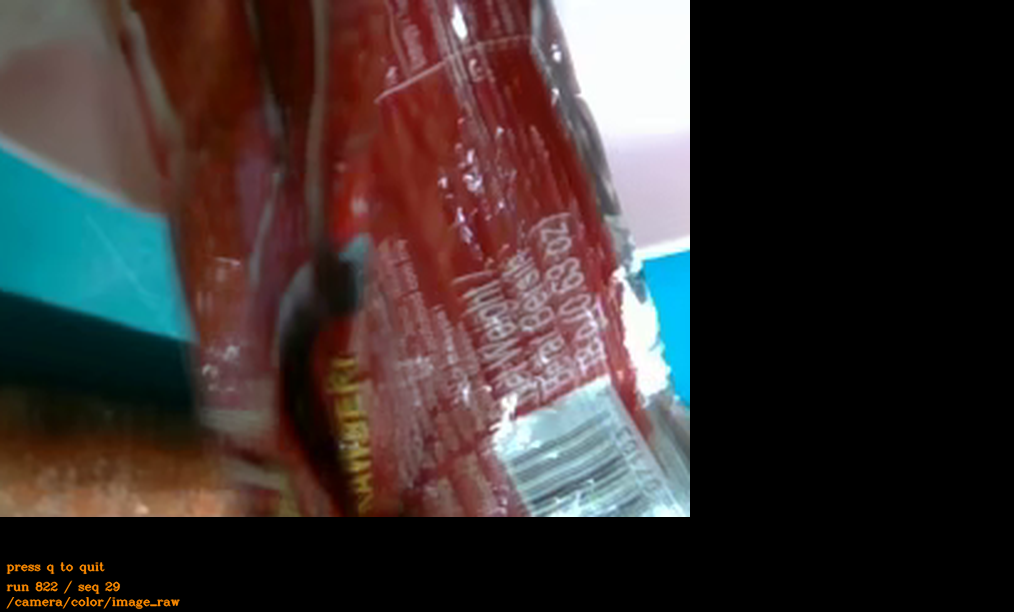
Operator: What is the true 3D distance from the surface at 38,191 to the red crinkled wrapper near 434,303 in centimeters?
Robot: 6.5 cm
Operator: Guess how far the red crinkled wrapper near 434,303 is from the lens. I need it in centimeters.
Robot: Close to 6.9 cm.
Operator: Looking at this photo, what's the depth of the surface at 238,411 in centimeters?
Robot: 6.9 cm or so.
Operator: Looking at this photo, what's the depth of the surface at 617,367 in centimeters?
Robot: About 7.4 cm from the camera.
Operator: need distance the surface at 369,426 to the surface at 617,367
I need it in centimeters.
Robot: Estimated: 2.4 cm.
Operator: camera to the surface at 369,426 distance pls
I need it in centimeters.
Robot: It's roughly 6.9 cm from the lens.
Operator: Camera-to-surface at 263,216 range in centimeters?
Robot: It's about 6.7 cm away.
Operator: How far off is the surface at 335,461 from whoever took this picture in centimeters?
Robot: The surface at 335,461 sits about 6.9 cm away.
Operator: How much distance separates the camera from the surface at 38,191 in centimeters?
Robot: Somewhere near 10.9 cm.
